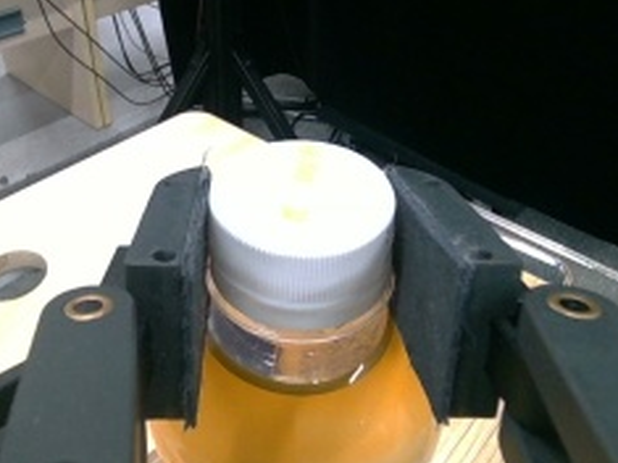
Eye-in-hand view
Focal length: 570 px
For the white cap, the width is 0.028 m.
